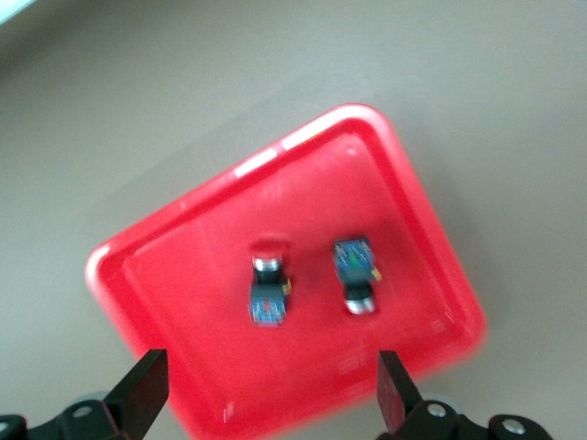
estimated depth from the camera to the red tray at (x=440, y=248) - 31.4 cm.
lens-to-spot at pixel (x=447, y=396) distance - 37.0 cm.
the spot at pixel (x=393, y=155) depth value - 30.0 cm.
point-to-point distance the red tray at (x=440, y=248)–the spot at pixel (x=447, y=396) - 17.1 cm.
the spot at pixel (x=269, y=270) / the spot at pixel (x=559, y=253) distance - 27.3 cm.
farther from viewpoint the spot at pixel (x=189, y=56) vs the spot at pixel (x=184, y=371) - The spot at pixel (x=184, y=371).
